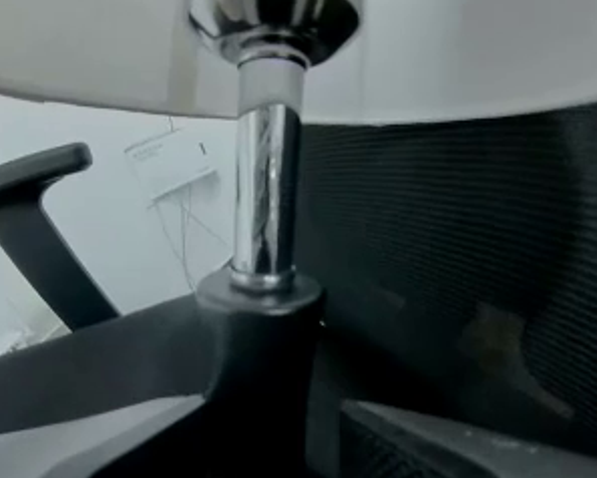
Operator: Distance of the lamp at pixel <262, 181> from the lens, in inches? Reply in plain English.
Robot: Estimated at 3.5 in.
Operator: i need the depth for the spot at <278, 159>
[inches] Reply in plain English.
Robot: It's 3.5 in away.
Operator: how far away is the lamp at pixel <262, 181> from the spot at <89, 258>
[inches] Reply in plain English.
Robot: Roughly 37.2 in in a straight line.
Operator: Who is nearer to the camera, the spot at <346, 380> or the spot at <246, 157>? Reply in plain English.
Robot: The spot at <246, 157>.
Operator: What distance is there between the spot at <278, 159> and the spot at <274, 318>, in inches? Reply in plain English.
Robot: About 1.9 in apart.
Operator: how far away is the spot at <177, 340> from the camera in this shot
[inches] Reply in plain English.
Robot: That's 9.7 in.
